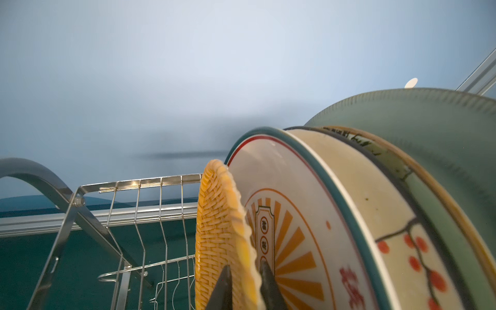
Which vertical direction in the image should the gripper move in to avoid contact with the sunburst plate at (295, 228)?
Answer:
down
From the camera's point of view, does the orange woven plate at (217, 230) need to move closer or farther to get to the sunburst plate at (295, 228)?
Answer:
closer
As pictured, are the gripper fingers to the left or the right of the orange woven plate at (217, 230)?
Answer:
right
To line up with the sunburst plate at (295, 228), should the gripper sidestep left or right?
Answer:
right
